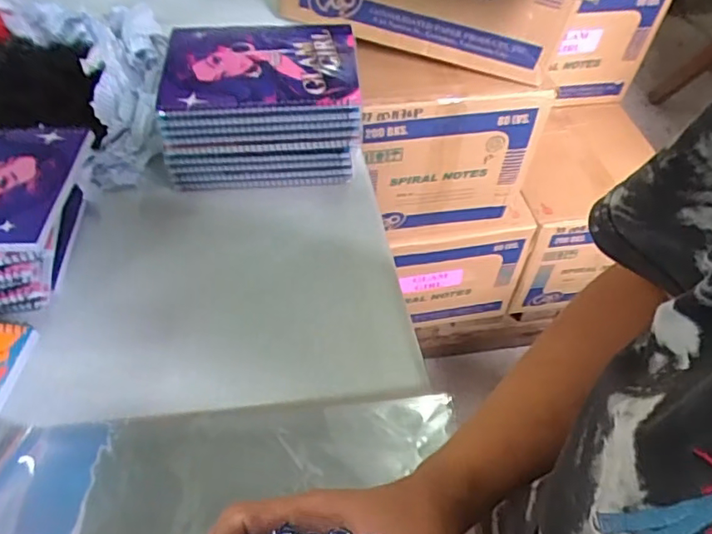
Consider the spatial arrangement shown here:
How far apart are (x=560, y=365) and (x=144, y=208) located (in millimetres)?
465

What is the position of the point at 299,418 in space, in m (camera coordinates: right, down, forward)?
(-0.045, 0.122, 0.446)

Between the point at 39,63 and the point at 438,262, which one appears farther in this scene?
the point at 438,262

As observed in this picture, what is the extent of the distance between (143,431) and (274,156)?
11.73 inches

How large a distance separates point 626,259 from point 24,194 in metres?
0.464

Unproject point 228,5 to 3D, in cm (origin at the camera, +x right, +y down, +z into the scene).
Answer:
(-21.3, -43.7, 92.7)

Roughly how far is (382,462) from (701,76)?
2.163 meters

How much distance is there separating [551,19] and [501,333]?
31.28 inches

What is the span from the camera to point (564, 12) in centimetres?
73.8

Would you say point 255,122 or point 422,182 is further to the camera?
point 422,182

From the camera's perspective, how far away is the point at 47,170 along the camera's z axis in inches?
19.14

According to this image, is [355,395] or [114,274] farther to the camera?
[114,274]

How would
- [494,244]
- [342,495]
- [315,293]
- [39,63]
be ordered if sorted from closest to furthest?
[342,495] < [315,293] < [39,63] < [494,244]

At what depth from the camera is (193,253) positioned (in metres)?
0.559

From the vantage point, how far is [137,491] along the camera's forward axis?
1.334ft

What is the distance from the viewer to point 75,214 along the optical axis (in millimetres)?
569

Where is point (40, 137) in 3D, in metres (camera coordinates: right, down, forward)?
(-0.294, -0.121, 0.517)

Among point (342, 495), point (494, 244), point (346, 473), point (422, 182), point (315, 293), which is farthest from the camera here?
point (494, 244)

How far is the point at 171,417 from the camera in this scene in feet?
1.474

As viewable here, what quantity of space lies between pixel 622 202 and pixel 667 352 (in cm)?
8.9

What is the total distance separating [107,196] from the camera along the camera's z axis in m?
0.601

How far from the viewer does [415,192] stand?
942mm

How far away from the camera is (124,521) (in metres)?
0.396
